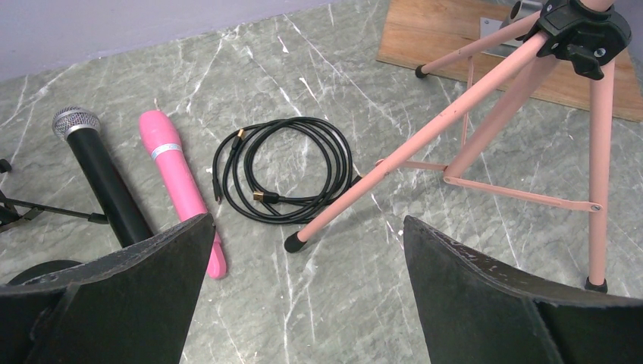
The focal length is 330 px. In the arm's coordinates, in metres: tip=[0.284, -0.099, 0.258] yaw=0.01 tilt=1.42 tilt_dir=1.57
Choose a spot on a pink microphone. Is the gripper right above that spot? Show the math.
Pink microphone: pixel (159, 134)
Going straight down, the gripper lands at: (301, 312)
Gap right in the image ≈ -0.187 m
Gap up in the image ≈ 0.201 m
Image right, in the arm's axes = (cos(yaw), sin(yaw)) = (cos(0.01), sin(0.01)) = (1.000, 0.010)
Image up, in the arm's axes = (-sin(yaw), cos(yaw)) = (-0.010, 1.000)
Move = gap right × image right + gap up × image up = -0.187 × (1.000, 0.010) + 0.201 × (-0.010, 1.000) = (-0.189, 0.199) m
Target = tip + move = (0.284, -0.099) + (-0.189, 0.199) = (0.095, 0.100) m
Length of the move = √((-0.189)² + 0.199²) = 0.274 m
Lined up (within 0.02 m)? 0.274 ≥ 0.02, so no
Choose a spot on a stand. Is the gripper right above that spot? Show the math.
Stand: pixel (579, 33)
Going straight down, the gripper lands at: (301, 312)
Gap right in the image ≈ 0.171 m
Gap up in the image ≈ 0.130 m
Image right, in the arm's axes = (cos(yaw), sin(yaw)) = (cos(0.01), sin(0.01)) = (1.000, 0.010)
Image up, in the arm's axes = (-sin(yaw), cos(yaw)) = (-0.010, 1.000)
Move = gap right × image right + gap up × image up = 0.171 × (1.000, 0.010) + 0.130 × (-0.010, 1.000) = (0.170, 0.132) m
Target = tip + move = (0.284, -0.099) + (0.170, 0.132) = (0.454, 0.033) m
Length of the move = √(0.170² + 0.132²) = 0.215 m
Lined up (within 0.02 m)? 0.215 ≥ 0.02, so no
